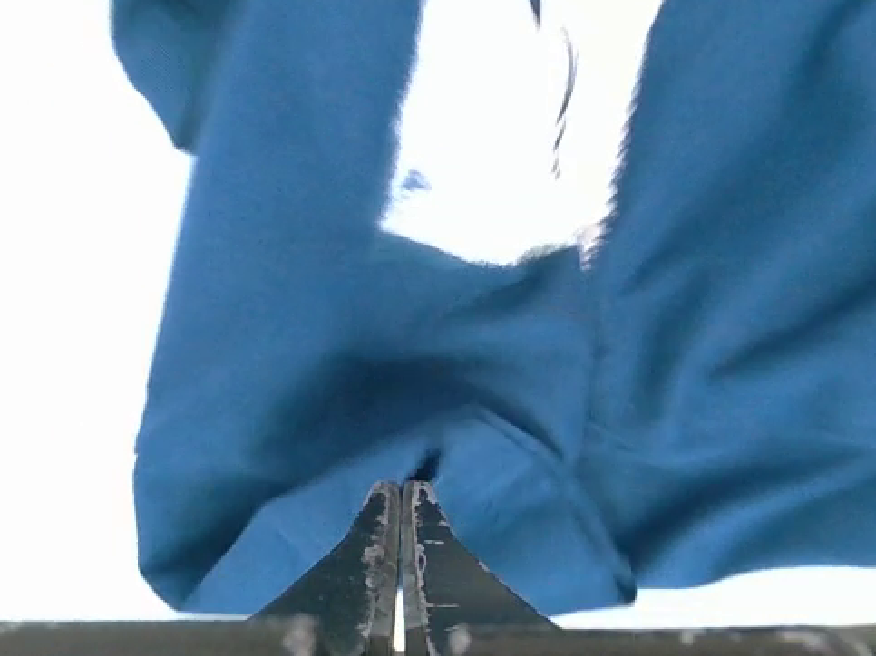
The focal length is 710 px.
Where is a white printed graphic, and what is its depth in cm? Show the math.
Pixel: (485, 189)
Opposite edges: (411, 84), (622, 131)
Span in the image = √((622 - 411)² + (131 - 84)²) = 216 px
Real span ≈ 6.9 cm
Depth = focal length × real span / span in the image = 710 × 6.9 / 216 = 22.7 cm
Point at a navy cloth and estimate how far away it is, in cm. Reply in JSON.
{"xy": [742, 394], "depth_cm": 23.3}
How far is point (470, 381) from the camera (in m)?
0.226
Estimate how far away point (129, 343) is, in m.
0.268
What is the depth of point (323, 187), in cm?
22.2
